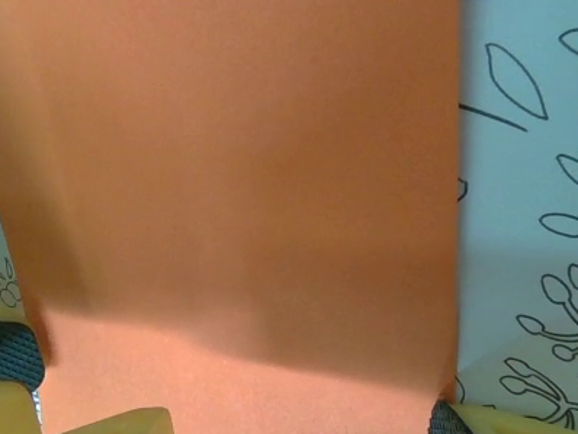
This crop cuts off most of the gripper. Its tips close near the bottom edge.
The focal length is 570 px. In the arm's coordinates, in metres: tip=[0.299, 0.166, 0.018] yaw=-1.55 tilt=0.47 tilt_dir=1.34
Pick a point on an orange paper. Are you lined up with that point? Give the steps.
Orange paper: pixel (202, 63)
Where the gripper would land: (328, 401)
Offset right in the picture ≈ -0.019 m
Offset up in the picture ≈ 0.058 m
Picture right, in the arm's axes = (cos(yaw), sin(yaw)) = (cos(-1.55), sin(-1.55)) = (0.021, -1.000)
Picture up, in the arm's axes = (-sin(yaw), cos(yaw)) = (1.000, 0.021)
Move = offset right * picture right + offset up * picture up = -0.019 * (0.021, -1.000) + 0.058 * (1.000, 0.021) = (0.058, 0.020) m
Target = tip + move = (0.299, 0.166) + (0.058, 0.020) = (0.357, 0.186) m
Distance to move = sqrt(0.058^2 + 0.020^2) = 0.061 m
Lined up (within 0.02 m)? 0.061 >= 0.02, so no
